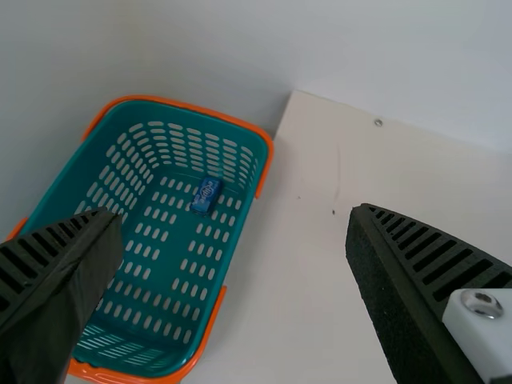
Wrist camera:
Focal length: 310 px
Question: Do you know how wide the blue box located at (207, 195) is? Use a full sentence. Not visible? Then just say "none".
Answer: A gripper closing on the blue box located at (207, 195) needs an opening of about 41 millimetres.

